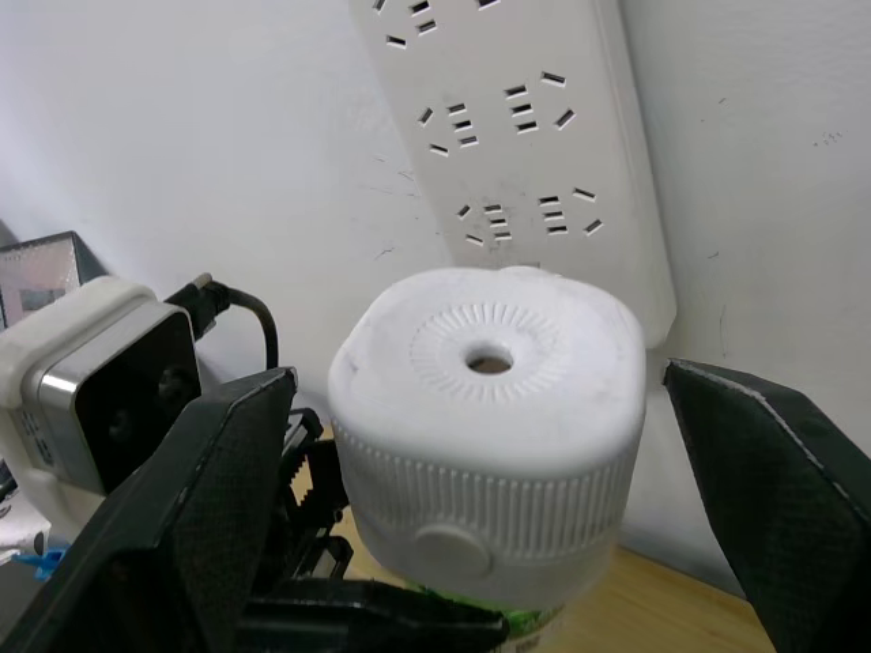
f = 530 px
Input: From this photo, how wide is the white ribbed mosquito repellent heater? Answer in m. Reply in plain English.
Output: The white ribbed mosquito repellent heater: about 0.054 m.
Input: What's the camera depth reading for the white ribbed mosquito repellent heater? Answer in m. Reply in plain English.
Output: 0.093 m or so.
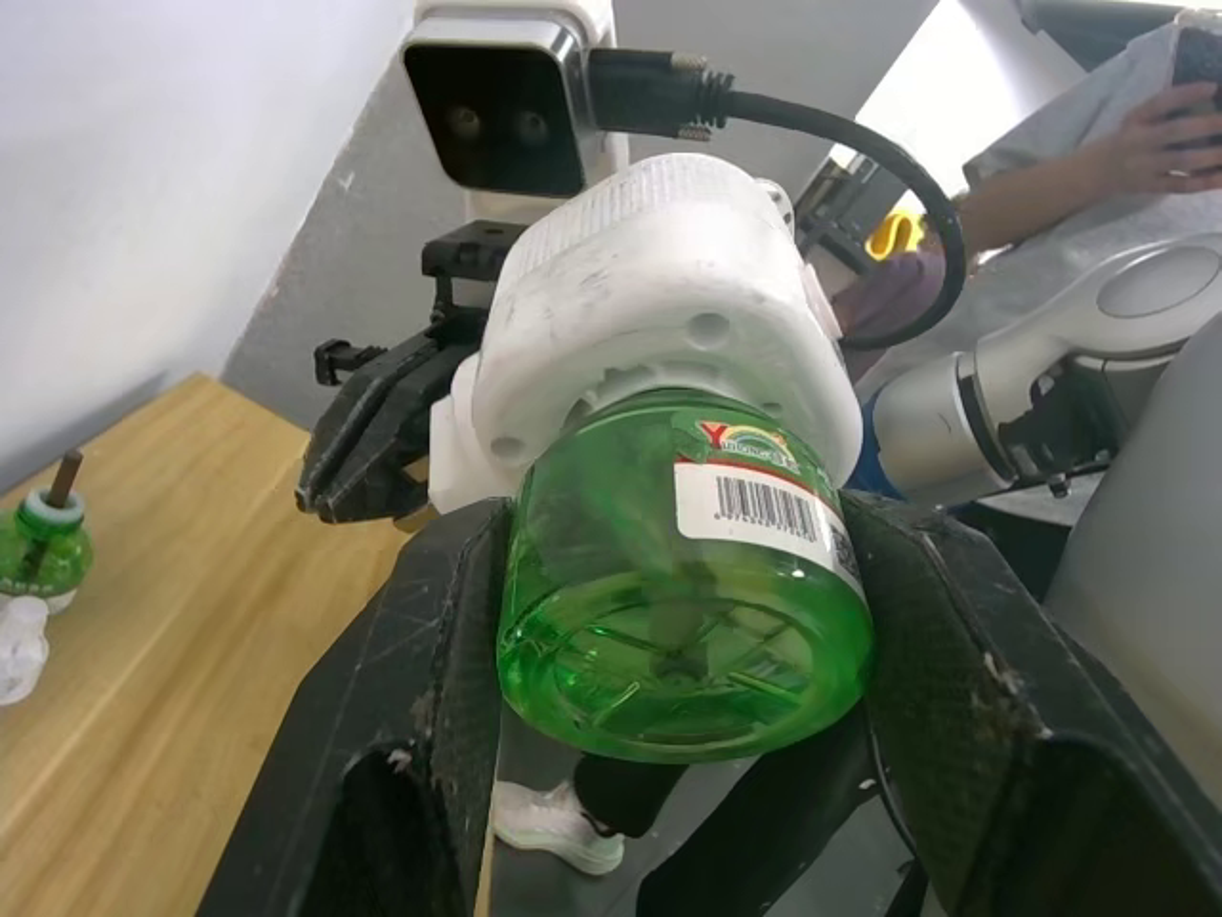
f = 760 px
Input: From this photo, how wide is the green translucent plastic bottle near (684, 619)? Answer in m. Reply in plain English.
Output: The green translucent plastic bottle near (684, 619): about 0.037 m.
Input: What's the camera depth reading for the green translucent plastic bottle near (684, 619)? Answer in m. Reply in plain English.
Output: 0.077 m or so.
